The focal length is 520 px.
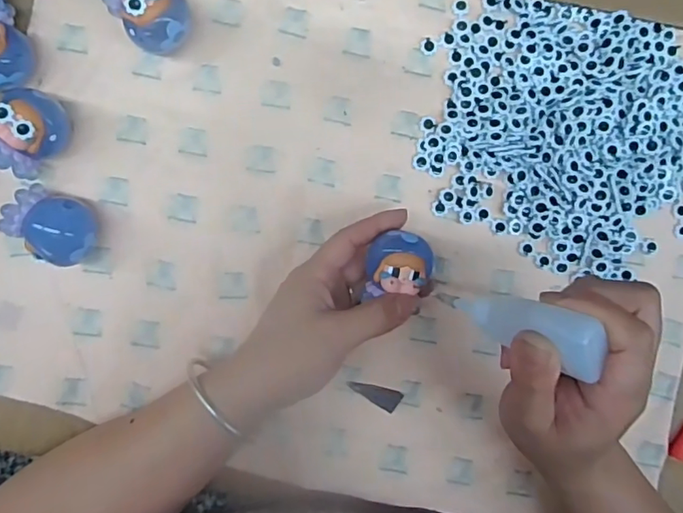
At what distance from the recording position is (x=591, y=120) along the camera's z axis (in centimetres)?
35.9

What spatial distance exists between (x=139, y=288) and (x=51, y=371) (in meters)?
0.077

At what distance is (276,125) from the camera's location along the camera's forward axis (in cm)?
34.7

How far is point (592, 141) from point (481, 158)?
0.075 meters

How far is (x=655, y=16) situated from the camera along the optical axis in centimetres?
36.6

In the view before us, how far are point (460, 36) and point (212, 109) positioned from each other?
0.175m

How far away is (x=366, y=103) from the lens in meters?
0.356

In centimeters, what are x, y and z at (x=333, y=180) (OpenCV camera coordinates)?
(-0.6, -5.2, 35.4)

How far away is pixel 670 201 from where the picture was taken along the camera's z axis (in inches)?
14.74

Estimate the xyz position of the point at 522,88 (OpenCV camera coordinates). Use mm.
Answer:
(123, -115, 359)

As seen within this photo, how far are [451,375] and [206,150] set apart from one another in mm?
226

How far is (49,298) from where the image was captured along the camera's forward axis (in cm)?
33.2

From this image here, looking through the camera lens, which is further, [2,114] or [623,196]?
[623,196]

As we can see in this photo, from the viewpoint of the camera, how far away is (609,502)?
0.948ft

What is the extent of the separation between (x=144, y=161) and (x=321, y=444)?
22.1 cm

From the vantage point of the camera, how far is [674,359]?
1.253ft

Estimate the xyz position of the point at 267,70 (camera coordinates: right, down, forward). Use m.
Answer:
(-0.049, -0.124, 0.344)

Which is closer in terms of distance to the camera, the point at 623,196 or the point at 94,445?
the point at 94,445

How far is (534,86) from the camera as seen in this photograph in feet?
1.177

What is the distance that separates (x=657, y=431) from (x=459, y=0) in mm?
332

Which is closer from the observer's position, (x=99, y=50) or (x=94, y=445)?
(x=94, y=445)
